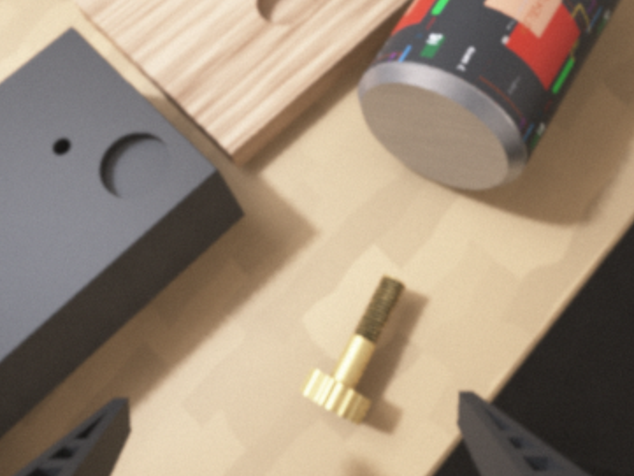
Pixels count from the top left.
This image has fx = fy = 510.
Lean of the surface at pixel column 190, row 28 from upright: 90 deg
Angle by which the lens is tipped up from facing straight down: 18 deg
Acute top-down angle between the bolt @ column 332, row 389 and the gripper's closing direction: 60 deg
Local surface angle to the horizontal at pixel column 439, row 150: 90 deg
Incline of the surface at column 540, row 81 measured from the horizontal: 45 deg
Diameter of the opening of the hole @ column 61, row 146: 7 mm
